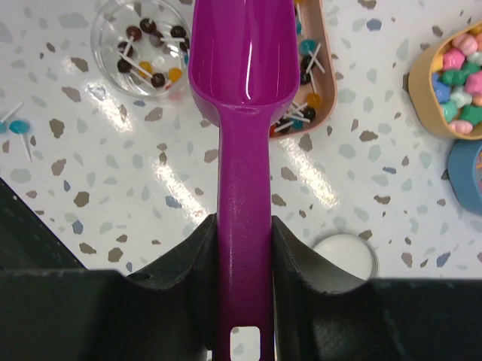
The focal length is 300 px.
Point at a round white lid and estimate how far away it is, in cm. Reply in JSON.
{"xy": [347, 251], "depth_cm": 33.9}
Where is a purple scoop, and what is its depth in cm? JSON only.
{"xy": [243, 59], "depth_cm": 17.4}
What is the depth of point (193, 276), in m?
0.075
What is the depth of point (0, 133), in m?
0.301
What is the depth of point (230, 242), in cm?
11.2
